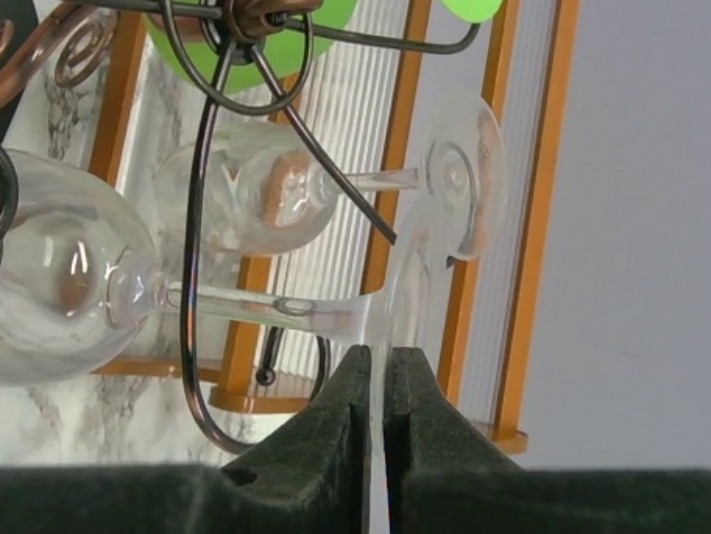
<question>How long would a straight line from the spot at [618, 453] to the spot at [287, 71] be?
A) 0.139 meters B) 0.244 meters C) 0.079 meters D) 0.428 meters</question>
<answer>D</answer>
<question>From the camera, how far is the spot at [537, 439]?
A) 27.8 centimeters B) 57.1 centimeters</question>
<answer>B</answer>
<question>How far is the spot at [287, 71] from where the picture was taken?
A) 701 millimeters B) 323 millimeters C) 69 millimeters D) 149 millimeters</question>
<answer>B</answer>
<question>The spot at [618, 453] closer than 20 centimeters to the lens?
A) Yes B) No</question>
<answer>B</answer>
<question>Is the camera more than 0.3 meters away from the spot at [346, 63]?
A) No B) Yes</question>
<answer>B</answer>
